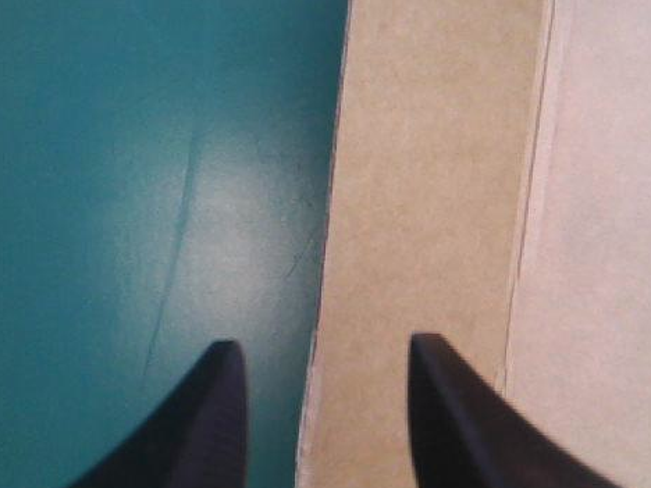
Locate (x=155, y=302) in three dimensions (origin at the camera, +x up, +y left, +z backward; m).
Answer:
(-0.026, 0.075, -0.303)

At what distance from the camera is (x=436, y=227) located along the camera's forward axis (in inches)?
8.69

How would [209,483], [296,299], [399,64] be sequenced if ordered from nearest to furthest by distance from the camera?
[209,483]
[399,64]
[296,299]

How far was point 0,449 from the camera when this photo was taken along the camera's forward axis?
0.333 m

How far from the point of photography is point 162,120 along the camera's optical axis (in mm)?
291

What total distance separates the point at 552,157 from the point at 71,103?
0.204 meters

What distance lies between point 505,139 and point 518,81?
2.1 cm

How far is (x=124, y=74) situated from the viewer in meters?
0.293

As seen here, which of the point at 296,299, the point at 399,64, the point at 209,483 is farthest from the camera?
the point at 296,299

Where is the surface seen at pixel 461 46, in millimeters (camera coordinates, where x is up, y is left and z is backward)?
(62, -43, -215)

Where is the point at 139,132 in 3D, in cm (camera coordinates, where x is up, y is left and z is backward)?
(4.8, 8.0, -29.5)

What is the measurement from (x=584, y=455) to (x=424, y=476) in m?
0.192

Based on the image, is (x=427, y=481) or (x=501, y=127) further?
(x=501, y=127)

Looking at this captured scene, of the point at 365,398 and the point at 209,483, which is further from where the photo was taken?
the point at 365,398

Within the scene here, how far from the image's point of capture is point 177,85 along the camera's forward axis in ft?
0.943

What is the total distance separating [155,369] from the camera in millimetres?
307

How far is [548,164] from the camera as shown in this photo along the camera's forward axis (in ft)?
0.831

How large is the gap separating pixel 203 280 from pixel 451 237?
117 millimetres

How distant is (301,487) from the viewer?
0.196 metres

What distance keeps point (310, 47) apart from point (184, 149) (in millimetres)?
69

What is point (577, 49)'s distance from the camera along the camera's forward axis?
0.804 ft

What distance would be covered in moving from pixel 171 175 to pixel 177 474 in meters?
0.228
